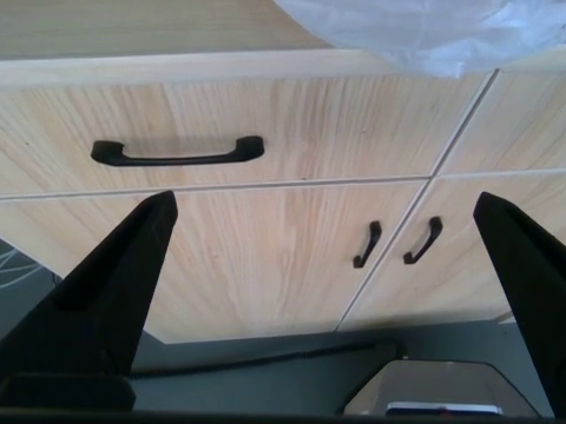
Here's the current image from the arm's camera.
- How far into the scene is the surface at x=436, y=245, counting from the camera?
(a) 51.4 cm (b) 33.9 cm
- a
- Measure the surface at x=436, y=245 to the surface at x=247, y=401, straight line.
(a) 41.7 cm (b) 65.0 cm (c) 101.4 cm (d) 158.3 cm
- b
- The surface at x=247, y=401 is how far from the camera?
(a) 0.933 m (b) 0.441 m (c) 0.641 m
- a
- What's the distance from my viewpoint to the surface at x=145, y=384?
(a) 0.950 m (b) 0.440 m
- a
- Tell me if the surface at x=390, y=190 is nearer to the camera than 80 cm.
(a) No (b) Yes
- b
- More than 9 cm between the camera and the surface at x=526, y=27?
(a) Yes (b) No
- a
